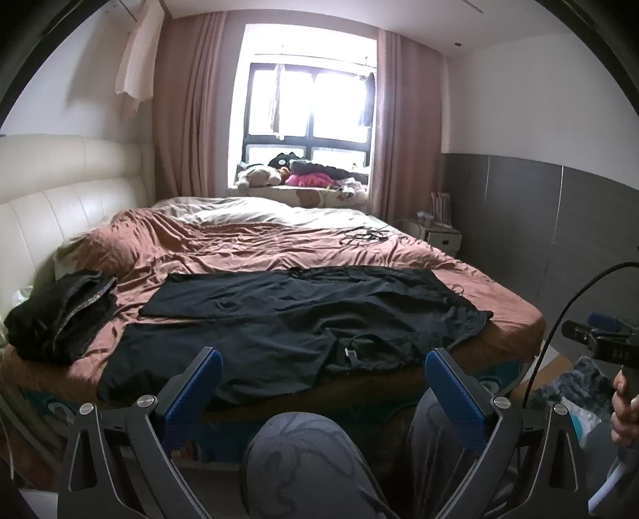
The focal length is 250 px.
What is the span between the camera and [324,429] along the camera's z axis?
0.797ft

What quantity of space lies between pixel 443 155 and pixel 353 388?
93.48 inches

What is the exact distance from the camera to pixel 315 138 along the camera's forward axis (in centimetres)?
255.2

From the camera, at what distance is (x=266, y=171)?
1825mm

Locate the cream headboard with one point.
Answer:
(60, 208)

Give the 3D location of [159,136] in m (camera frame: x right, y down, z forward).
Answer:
(-1.280, -1.095, 1.380)

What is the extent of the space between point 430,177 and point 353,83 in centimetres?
155.2

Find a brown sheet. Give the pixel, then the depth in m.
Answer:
(248,252), 0.925 m

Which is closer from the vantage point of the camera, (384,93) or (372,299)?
(372,299)

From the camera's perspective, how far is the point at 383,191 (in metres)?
1.930

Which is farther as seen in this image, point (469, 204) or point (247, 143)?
point (247, 143)

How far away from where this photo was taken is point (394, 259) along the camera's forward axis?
0.934m

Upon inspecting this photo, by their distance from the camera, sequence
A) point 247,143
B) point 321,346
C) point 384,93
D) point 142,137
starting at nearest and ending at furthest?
point 321,346 < point 142,137 < point 384,93 < point 247,143

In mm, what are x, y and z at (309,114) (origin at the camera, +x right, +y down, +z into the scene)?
(-136, -1868, 2397)

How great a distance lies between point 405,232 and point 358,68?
190.9cm

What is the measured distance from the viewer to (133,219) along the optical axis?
86.4cm

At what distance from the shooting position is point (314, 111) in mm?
2395

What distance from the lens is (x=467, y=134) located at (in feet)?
5.321

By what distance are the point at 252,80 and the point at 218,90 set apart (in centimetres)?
107.2
